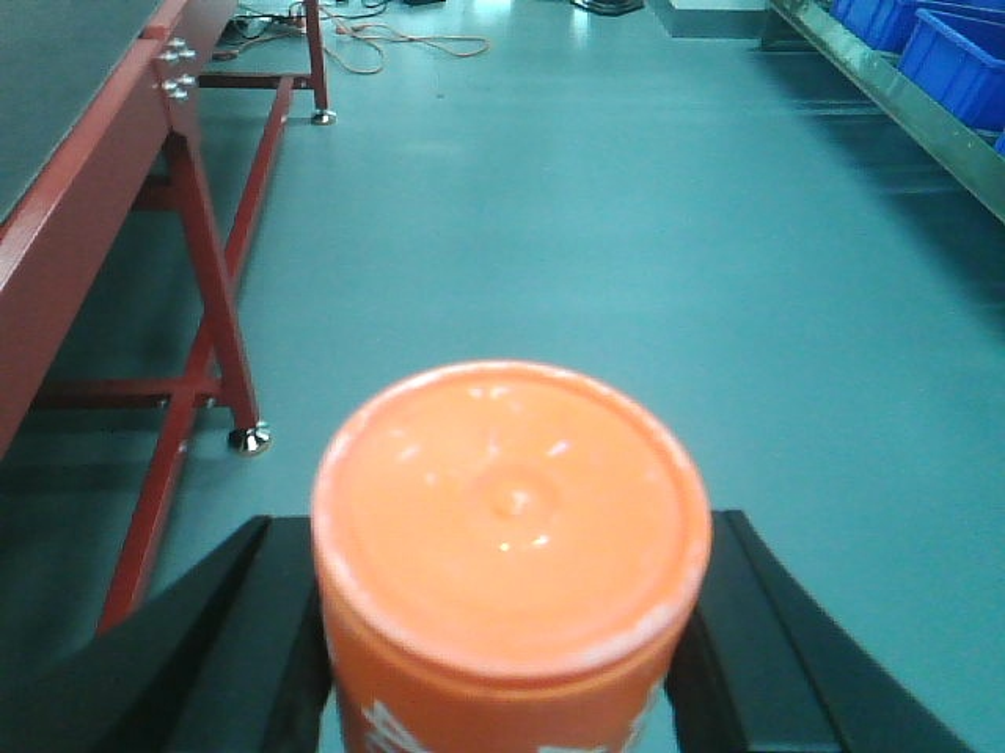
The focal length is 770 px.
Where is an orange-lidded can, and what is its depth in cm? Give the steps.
Location: (512, 501)
Edges: (313, 556), (710, 556)
Apparent size = 710 − 313 = 397 px
Real size ≈ 4.8 cm
Distance from the camera = focal length × real size / apparent size = 770 × 4.8 / 397 = 9.3 cm
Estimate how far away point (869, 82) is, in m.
2.111
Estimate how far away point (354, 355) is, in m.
1.640
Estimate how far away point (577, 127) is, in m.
2.405
